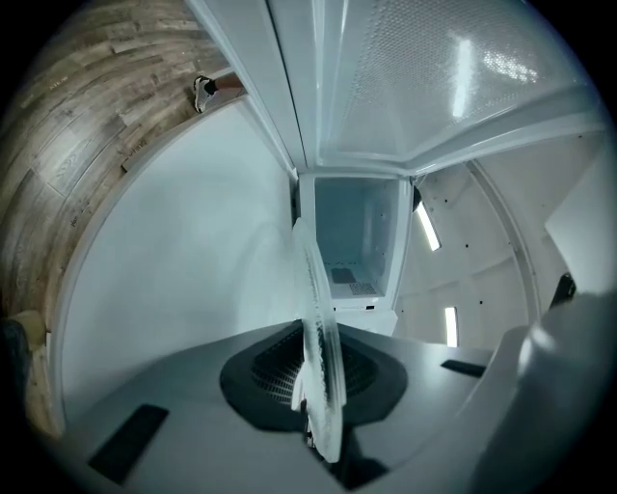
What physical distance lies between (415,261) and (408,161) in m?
4.243

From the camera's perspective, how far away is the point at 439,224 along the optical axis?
8.462ft

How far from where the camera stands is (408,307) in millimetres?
3594

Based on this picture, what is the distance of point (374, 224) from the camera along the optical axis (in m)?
0.445

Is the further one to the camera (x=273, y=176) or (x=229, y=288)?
(x=273, y=176)

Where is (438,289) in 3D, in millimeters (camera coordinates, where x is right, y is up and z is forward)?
(2895, -933, 2595)

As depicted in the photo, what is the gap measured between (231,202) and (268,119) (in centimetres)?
7.2

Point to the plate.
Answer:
(314, 319)

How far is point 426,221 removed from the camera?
2231mm

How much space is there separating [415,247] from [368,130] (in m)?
4.320

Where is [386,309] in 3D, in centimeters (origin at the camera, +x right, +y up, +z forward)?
(20.1, -16.0, 34.3)

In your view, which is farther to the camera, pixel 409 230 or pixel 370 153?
pixel 409 230

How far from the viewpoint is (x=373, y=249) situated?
467mm

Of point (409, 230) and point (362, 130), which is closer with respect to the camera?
point (362, 130)

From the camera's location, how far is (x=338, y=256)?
564 mm

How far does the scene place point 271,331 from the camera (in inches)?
3.38

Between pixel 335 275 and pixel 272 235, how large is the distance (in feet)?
1.086

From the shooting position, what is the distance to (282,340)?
78 millimetres
